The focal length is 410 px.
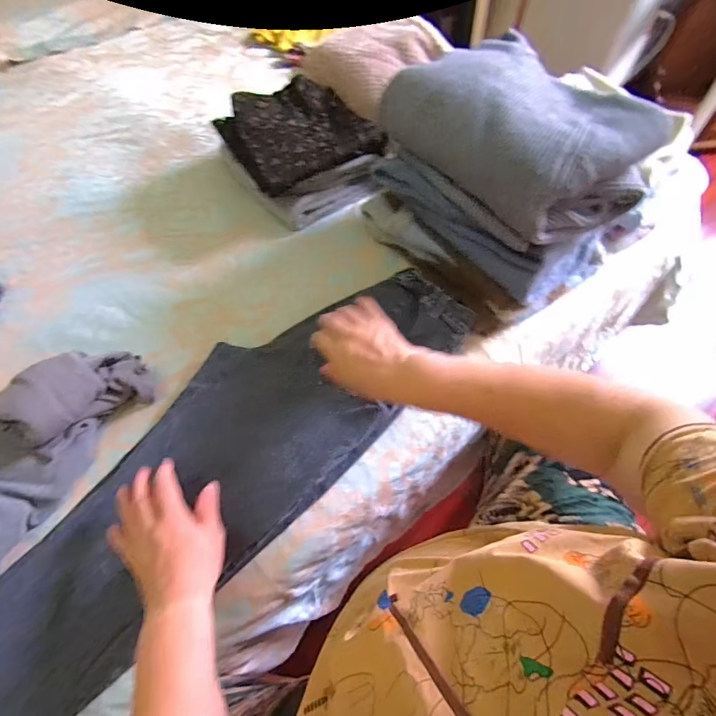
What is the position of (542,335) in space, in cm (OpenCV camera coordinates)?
(30.3, -3.7, 67.5)

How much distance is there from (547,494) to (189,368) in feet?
1.84

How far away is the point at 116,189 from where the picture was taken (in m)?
0.88

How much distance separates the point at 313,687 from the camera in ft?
1.14

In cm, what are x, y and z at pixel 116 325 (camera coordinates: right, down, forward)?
(-40.9, -5.5, 69.5)

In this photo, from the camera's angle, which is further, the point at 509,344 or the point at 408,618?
the point at 509,344

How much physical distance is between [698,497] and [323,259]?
0.64 meters

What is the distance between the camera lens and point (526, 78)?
547 millimetres

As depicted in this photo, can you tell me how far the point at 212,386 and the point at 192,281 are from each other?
22.4 centimetres

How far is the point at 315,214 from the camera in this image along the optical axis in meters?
0.77

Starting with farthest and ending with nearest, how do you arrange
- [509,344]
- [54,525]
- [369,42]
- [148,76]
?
1. [148,76]
2. [369,42]
3. [509,344]
4. [54,525]

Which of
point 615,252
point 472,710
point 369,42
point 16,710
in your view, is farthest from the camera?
point 369,42

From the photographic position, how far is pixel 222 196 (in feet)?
2.70

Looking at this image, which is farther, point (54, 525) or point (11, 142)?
point (11, 142)

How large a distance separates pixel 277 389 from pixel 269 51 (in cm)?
106.4

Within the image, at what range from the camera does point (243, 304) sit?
69.7cm

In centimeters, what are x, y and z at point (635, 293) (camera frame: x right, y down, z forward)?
(59.2, -13.7, 87.5)

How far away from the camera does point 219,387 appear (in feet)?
1.97

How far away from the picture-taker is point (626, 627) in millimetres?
195

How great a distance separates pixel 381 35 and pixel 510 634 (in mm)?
997

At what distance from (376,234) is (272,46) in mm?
827

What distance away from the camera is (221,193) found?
2.713ft

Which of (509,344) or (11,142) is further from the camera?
(11,142)
